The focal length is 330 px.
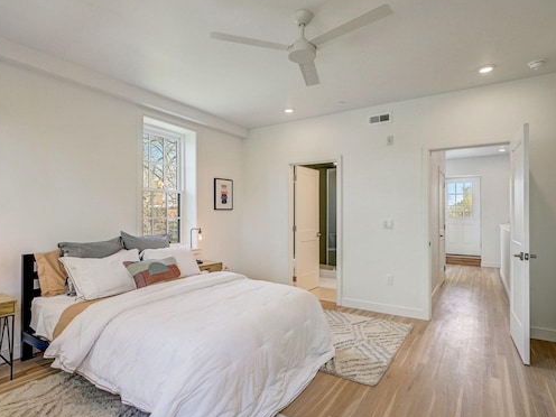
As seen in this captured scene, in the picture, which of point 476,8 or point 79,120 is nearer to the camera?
point 476,8

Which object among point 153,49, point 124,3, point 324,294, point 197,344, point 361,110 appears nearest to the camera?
point 197,344

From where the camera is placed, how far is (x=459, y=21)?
2.51 metres

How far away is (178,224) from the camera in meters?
4.69

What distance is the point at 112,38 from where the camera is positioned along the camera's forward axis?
2.69 metres

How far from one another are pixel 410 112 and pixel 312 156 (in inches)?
56.9

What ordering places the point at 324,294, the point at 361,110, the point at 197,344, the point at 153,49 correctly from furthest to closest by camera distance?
the point at 324,294 > the point at 361,110 > the point at 153,49 > the point at 197,344

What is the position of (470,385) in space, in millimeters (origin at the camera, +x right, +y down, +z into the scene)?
(1459, 1344, 2507)

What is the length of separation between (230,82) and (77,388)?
3121mm

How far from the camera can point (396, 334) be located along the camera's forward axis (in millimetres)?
3522

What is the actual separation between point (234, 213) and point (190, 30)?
10.6ft

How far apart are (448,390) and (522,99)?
120 inches

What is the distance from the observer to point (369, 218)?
14.6 feet

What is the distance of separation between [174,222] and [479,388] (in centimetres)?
386

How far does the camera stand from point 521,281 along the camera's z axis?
2.97 m

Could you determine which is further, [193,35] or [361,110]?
[361,110]

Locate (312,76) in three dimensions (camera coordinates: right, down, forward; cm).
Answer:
(28, -109, 272)

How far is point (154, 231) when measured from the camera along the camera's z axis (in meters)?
4.29

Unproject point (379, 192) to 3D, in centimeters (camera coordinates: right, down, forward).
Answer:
(135, -22, 439)

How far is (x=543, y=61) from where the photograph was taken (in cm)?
313

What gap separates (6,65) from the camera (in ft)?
9.23

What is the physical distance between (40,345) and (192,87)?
9.51 ft

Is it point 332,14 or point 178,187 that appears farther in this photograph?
point 178,187
